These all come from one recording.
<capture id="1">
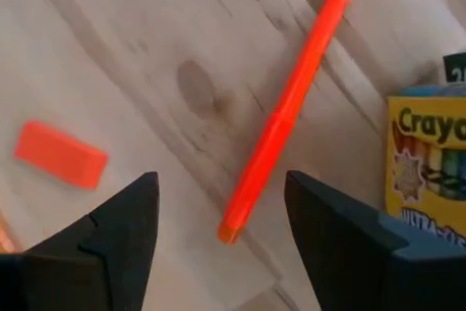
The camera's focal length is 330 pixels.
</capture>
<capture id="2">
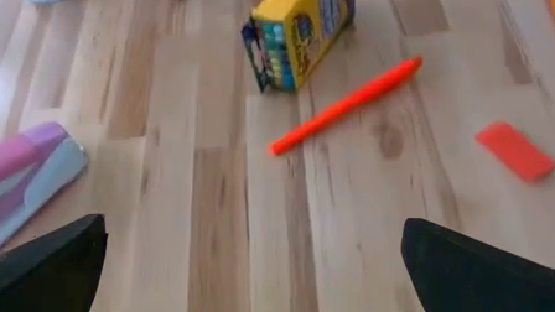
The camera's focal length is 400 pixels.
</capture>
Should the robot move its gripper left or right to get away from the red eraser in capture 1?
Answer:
right
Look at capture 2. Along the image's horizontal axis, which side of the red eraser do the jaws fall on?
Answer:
left
